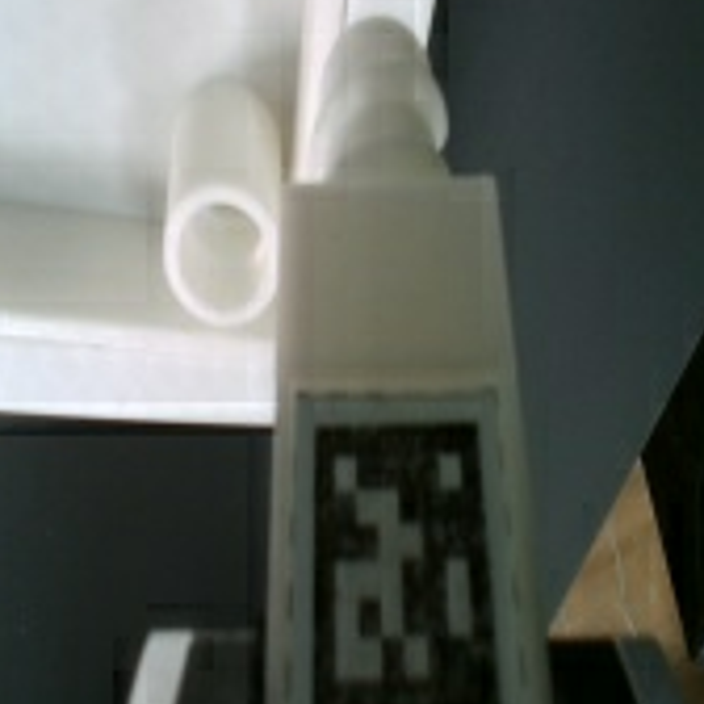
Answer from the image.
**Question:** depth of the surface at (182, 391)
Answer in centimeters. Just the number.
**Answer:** 21.0

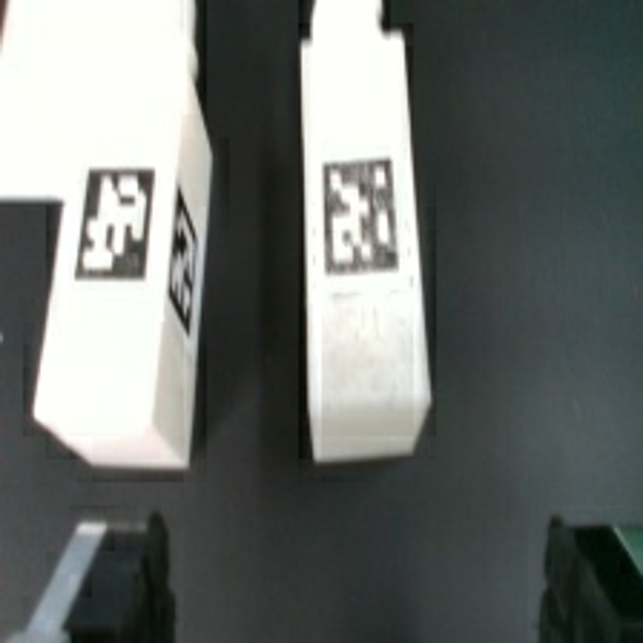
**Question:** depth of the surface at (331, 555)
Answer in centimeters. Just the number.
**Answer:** 13.1

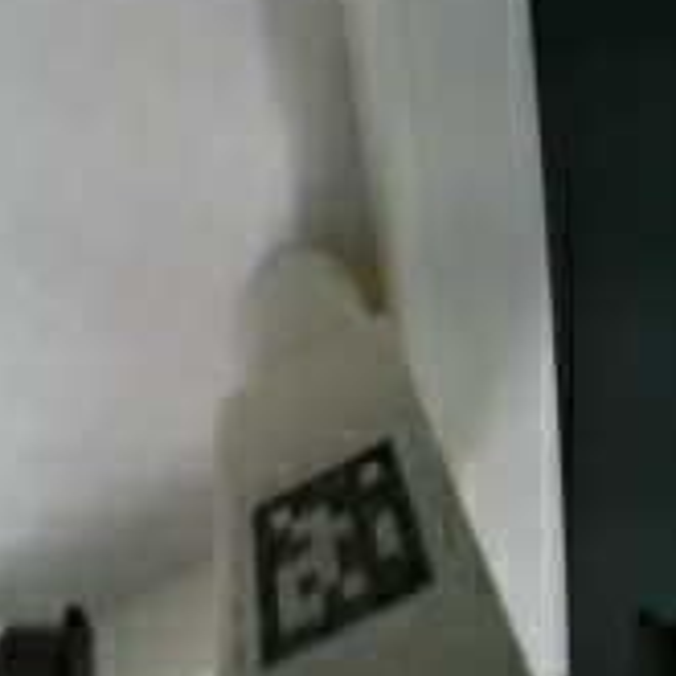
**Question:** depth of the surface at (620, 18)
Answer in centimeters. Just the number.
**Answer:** 13.9

